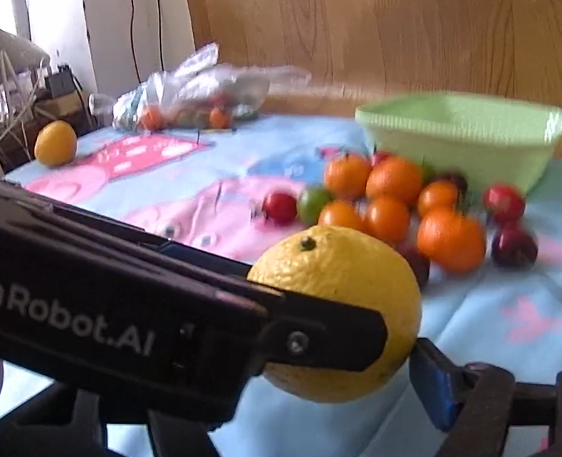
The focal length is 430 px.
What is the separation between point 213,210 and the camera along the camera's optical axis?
343 millimetres

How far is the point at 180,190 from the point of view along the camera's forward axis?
0.40 metres

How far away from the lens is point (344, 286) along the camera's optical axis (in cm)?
12.0

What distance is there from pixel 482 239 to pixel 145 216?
261 mm

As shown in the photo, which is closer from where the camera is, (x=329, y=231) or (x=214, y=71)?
(x=329, y=231)

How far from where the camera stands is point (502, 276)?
0.706ft

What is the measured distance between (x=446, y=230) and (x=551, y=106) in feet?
1.07

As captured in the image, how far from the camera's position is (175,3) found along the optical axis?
0.76 metres

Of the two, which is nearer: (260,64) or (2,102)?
(260,64)

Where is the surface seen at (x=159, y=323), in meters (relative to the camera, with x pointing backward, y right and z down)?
(-0.067, -0.020, 0.015)

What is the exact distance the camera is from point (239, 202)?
1.154ft

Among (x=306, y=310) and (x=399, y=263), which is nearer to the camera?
(x=306, y=310)

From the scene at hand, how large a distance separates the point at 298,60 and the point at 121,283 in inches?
24.87

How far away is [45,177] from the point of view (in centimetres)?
52.0

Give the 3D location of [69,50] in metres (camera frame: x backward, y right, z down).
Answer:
(-0.836, -0.484, -0.398)

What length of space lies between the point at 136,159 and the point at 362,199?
311 millimetres

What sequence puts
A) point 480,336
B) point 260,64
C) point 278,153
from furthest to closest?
point 260,64 > point 278,153 > point 480,336

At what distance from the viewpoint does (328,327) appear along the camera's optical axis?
0.315ft

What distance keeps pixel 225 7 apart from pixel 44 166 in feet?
1.31

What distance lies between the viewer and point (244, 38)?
2.261ft

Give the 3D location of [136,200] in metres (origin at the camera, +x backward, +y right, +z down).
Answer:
(-0.390, -0.135, -0.026)

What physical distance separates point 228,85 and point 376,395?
510mm

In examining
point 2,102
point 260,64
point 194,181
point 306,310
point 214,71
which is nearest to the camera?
point 306,310
